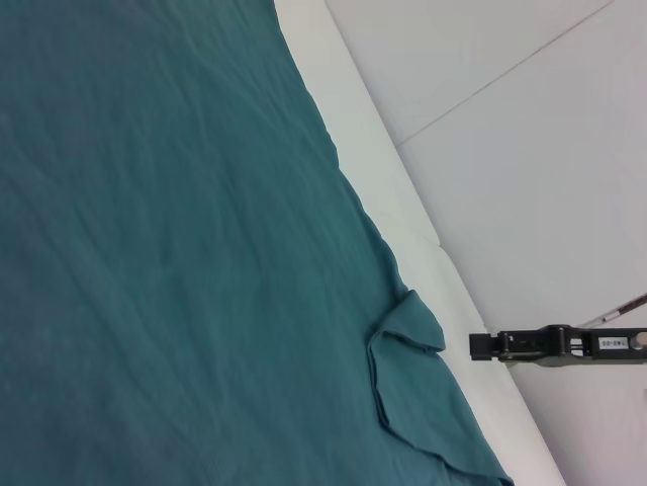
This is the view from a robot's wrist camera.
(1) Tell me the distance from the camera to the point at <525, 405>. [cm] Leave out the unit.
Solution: 81.1
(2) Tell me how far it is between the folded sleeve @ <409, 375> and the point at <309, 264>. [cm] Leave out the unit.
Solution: 12.6
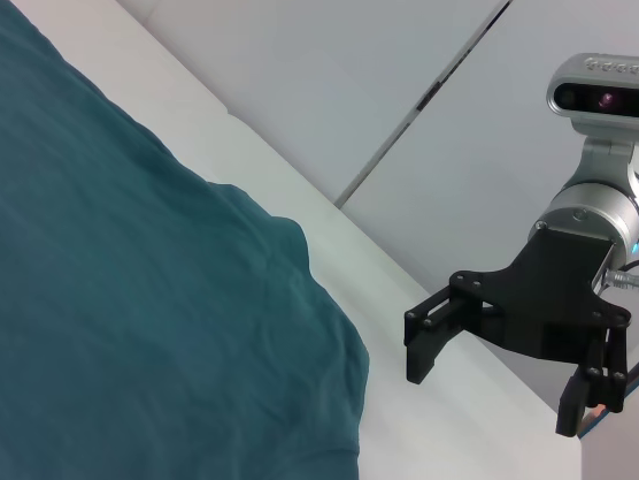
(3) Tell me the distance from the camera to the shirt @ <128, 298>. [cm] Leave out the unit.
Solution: 41.1
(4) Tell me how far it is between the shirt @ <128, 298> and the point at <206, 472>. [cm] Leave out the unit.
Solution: 12.2
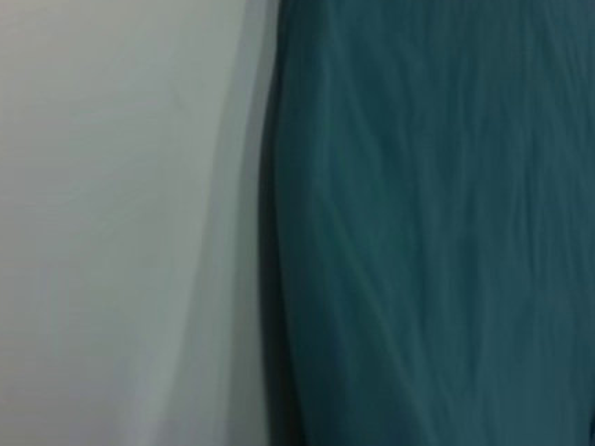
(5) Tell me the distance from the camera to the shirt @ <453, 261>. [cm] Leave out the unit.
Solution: 33.1
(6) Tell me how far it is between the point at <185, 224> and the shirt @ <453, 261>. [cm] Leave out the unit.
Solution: 16.8
